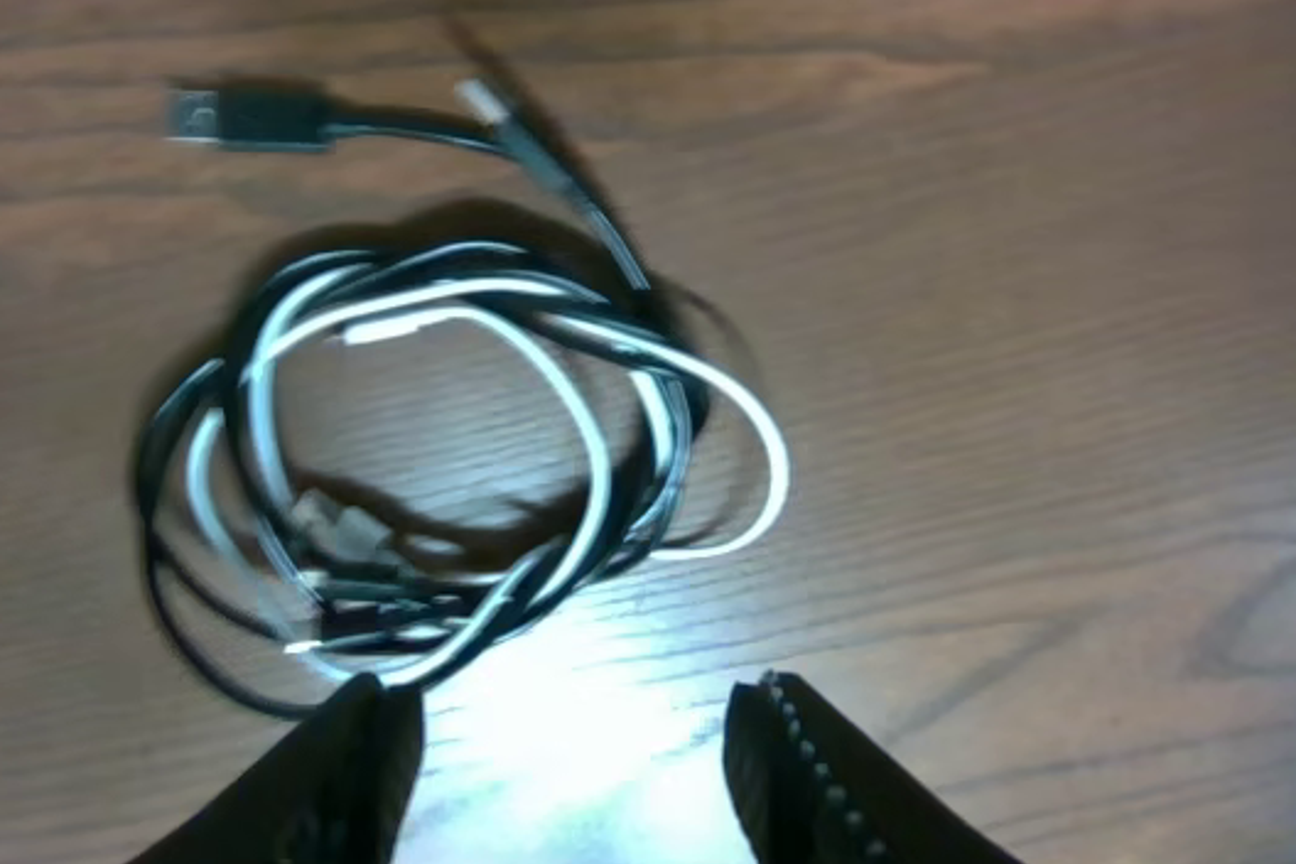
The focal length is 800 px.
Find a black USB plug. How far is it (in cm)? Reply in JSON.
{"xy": [236, 116], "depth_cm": 20.2}
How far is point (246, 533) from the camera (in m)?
0.233
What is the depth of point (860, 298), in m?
0.234
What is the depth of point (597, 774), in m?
0.268
